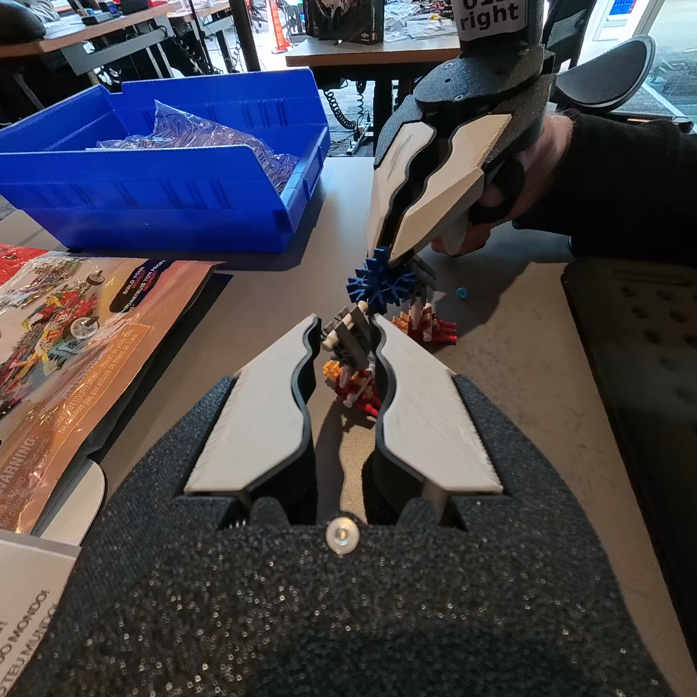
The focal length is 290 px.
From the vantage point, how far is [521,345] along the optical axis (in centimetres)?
21.7

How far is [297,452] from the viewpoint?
7.0 cm

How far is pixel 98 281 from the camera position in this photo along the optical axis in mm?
278

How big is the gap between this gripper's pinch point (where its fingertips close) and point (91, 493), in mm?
186

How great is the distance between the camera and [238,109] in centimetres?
36.7

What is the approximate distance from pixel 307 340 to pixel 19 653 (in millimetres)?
103

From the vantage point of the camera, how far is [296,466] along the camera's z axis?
6.8 centimetres

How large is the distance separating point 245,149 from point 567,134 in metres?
0.233

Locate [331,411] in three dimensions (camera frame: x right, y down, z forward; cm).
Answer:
(-1.1, 4.2, 19.8)

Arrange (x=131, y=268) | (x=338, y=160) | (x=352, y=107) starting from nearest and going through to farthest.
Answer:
(x=131, y=268)
(x=338, y=160)
(x=352, y=107)

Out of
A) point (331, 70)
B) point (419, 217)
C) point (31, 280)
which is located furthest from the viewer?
point (331, 70)

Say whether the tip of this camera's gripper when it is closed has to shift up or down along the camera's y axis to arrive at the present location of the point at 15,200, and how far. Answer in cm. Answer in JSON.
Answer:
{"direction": "up", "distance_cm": 12.9}

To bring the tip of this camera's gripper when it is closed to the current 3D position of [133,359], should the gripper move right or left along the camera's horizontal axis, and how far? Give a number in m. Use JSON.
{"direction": "left", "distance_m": 0.154}

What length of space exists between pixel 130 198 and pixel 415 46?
1.320 m

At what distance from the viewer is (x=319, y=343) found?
130 millimetres

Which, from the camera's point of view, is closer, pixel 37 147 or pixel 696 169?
pixel 696 169

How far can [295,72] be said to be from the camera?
1.097 feet

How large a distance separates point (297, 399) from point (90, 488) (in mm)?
182

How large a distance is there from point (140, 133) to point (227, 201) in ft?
0.935

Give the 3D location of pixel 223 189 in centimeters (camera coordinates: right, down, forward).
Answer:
(-10.5, -13.4, 24.7)

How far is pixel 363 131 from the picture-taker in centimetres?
218.6

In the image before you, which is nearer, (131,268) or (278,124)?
(131,268)

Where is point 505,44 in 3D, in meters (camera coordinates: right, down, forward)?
(0.095, -0.184, 0.176)

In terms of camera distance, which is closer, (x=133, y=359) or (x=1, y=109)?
(x=133, y=359)

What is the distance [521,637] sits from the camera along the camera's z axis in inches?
1.59

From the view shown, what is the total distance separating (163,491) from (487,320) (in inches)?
9.19

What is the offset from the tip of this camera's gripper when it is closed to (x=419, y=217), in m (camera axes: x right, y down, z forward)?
(0.036, -0.051, -0.005)
